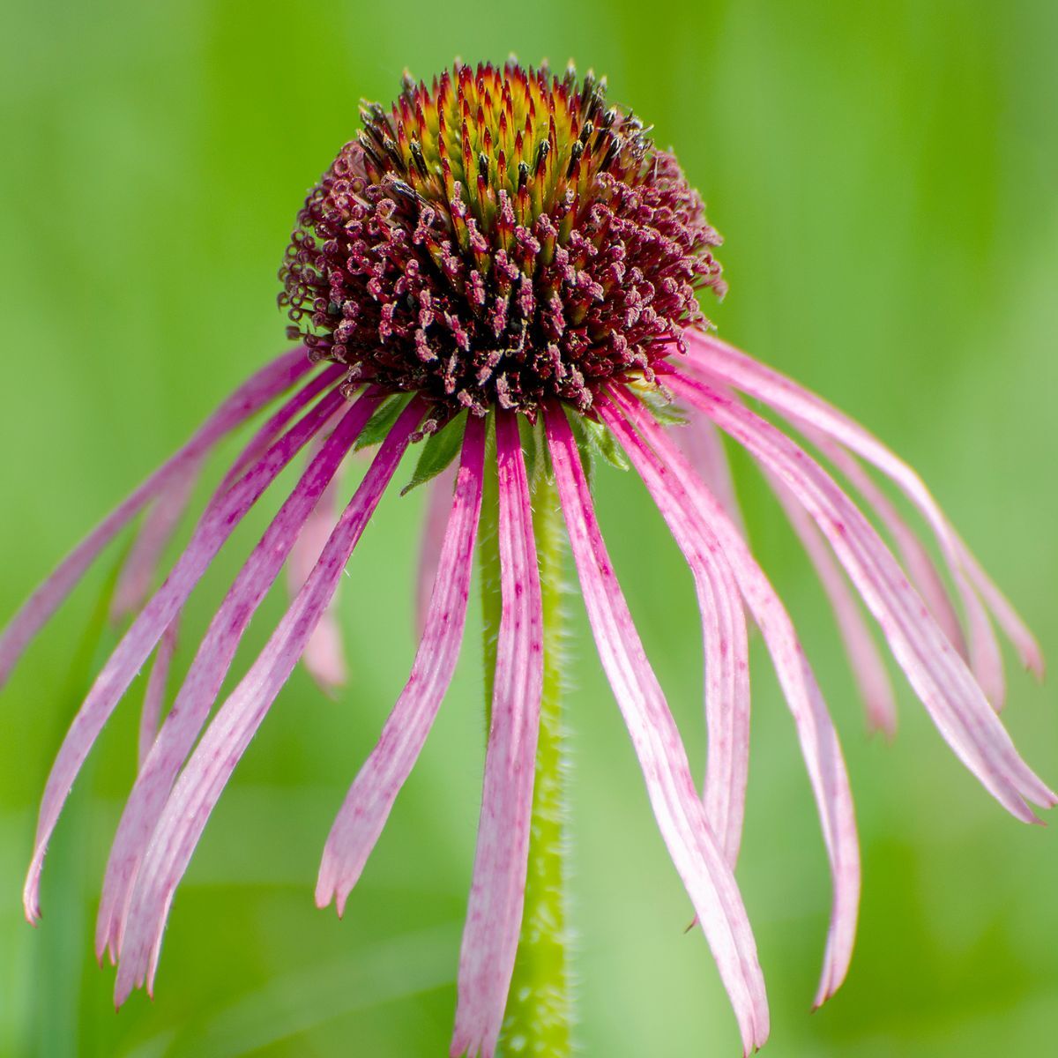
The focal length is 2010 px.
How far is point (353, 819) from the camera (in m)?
0.118
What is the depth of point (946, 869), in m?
0.187
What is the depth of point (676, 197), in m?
0.150
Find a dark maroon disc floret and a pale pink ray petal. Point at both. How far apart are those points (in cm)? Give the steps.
Dark maroon disc floret: at (498, 243), depth ≈ 14.1 cm
Pale pink ray petal: at (793, 691), depth ≈ 13.1 cm
Offset across the image ≈ 3.6 cm
Depth offset = 14.1 - 13.1 = 1.0 cm
Distance = √(offset across the image² + depth offset²) = √(3.6² + 1.0²) = 3.7 cm
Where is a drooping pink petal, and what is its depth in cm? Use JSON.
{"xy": [661, 746], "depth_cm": 12.3}
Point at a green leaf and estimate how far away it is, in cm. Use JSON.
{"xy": [438, 451], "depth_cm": 13.7}
